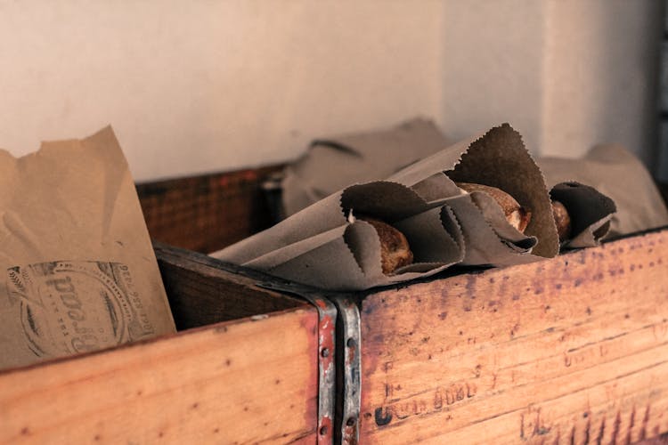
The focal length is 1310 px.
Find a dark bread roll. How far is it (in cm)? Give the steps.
Location: (504, 203)
Opposite edges: (456, 182), (528, 222)
Size in the image = sqrt((528 - 456)^2 + (222 - 182)^2) = 82 px
True size ≈ 8.0 cm
Distance from the camera = focal length * true size / size in the image = 1310 * 8.0 / 82 = 127.8 cm
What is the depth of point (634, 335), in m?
1.42
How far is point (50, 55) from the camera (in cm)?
184.7
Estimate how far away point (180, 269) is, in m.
1.33
